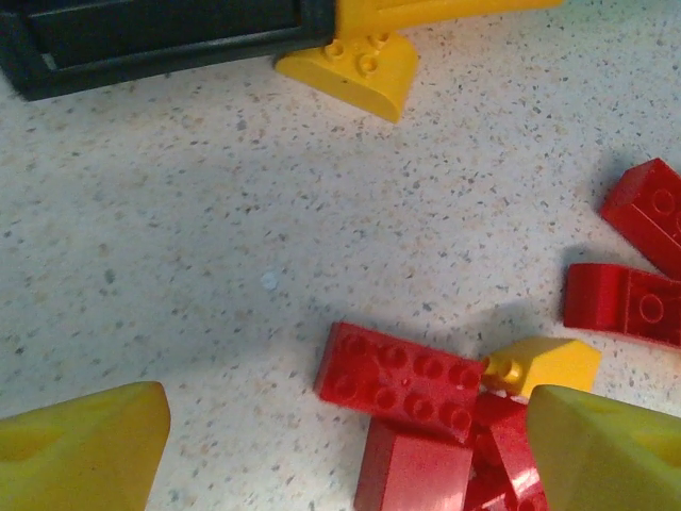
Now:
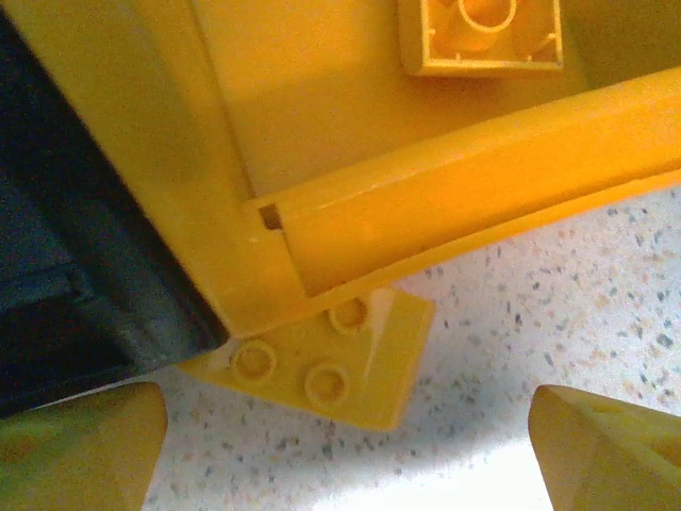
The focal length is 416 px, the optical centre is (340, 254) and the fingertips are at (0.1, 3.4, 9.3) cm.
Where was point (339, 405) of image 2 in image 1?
[373, 73]
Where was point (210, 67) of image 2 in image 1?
out of view
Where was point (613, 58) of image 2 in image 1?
out of view
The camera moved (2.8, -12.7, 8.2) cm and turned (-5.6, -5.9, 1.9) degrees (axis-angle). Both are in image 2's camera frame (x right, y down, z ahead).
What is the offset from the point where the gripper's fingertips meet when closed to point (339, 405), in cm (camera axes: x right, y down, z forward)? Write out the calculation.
Match in image 1: (373, 73)
Lens distortion: small
Corrected for the turn = (373, 73) rotated by (5.6, 5.9, -1.9) degrees = (412, 18)
Disparity in y = 18 - 405 = -387 px
Pixels from centre = 18 - 254 = -236 px
Depth = (focal length · move down - pixels from centre · move ahead) / disparity = (416 · (-12.7) - (-236) · 8.2) / (-387) = (-5283.2 - (-1935.2)) / (-387) = -3348 / (-387) = 8.7 cm
Right of the camera = (x - centre x) · depth / focal length = (339 - 340) · 8.7 / 416 = 0.0 cm
Down from the camera = (y - centre y) · depth / focal length = (405 - 254) · 8.7 / 416 = 3.2 cm
Offset = (right, down, depth) - fingertips = (0.0, 3.2, 8.7) - (0.1, 3.4, 9.3) = (-0.1, -0.2, -0.6) cm
Between the fingers? yes
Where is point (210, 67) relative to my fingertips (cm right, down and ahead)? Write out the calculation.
Match in image 1: out of view, so can't triangulate
Depth by eye ≈ 10.0 cm
Right of the camera = (x - centre x) · depth / focal length = (210 - 340) · 10.0 / 416 = -3.1 cm
Down from the camera = (y - centre y) · depth / focal length = (67 - 254) · 10.0 / 416 = -4.5 cm
Offset = (right, down, depth) - fingertips = (-3.1, -4.5, 10.0) - (0.1, 3.4, 9.3) = (-3.2, -7.9, 0.7) cm
Between the fingers? no
